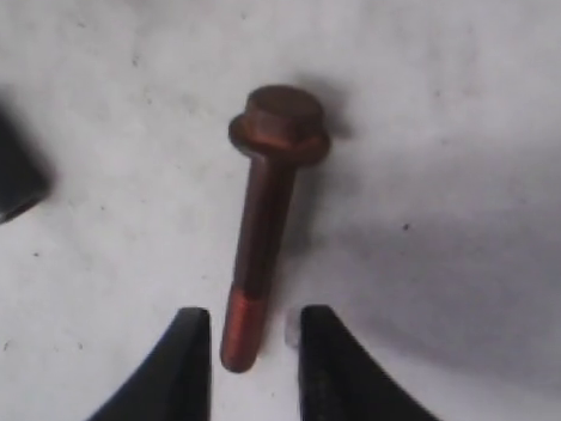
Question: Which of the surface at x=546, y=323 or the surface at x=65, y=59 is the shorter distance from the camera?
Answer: The surface at x=546, y=323

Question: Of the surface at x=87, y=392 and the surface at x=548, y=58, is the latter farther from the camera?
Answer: No

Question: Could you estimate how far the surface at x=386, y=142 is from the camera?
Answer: Approx. 11.5 centimeters

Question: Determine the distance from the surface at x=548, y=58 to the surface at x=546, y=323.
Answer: Approx. 5.0 centimeters

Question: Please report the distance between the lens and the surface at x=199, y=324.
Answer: Approx. 10.5 centimeters

